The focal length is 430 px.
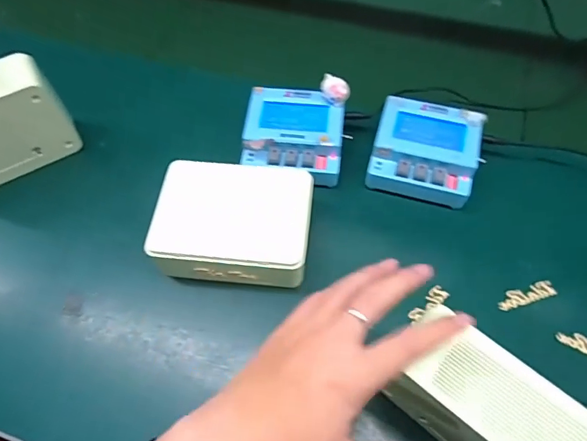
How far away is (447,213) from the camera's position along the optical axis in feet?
1.45

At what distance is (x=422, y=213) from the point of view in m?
0.45

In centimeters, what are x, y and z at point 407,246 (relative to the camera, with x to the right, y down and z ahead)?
(11.5, 2.6, 43.2)

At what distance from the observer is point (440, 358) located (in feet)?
0.90

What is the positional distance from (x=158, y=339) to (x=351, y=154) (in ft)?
0.89

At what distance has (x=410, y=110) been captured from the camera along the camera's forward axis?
0.46 m

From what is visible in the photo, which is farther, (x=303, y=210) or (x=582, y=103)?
(x=582, y=103)

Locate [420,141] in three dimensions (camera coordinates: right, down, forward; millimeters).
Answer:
(130, -81, 439)

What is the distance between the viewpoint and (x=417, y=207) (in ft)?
1.48

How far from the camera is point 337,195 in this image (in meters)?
0.46

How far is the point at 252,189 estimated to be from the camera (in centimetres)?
41.1

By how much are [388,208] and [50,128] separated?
1.233 ft

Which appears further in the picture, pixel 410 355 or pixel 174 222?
pixel 174 222

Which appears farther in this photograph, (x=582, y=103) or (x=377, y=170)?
(x=582, y=103)

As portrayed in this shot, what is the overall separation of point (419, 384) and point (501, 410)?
4.9cm

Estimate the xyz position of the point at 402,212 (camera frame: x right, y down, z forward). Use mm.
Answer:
(114, -8, 449)

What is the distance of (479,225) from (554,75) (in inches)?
11.31

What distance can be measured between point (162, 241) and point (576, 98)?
53.0cm

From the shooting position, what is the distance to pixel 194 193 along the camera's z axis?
406 mm

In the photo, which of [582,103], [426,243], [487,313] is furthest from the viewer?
[582,103]

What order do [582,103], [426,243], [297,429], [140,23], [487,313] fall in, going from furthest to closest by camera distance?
[140,23] > [582,103] > [426,243] > [487,313] > [297,429]

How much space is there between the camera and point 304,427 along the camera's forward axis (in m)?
0.23

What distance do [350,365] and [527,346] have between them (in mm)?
223
